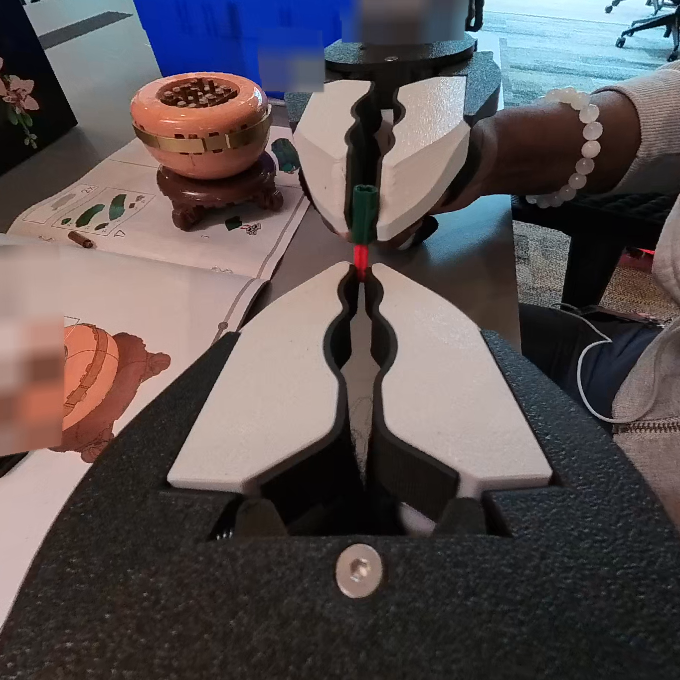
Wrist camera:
The brown stand located at (219, 189) lies at roughly 9.8 inches from the camera.
Comparing how far the dark green connector located at (363, 210) and the open instruction booklet located at (171, 290) are from the camera, the farther is the open instruction booklet.
The camera is separated from the thin red axle located at (360, 258) by 4.9 inches.
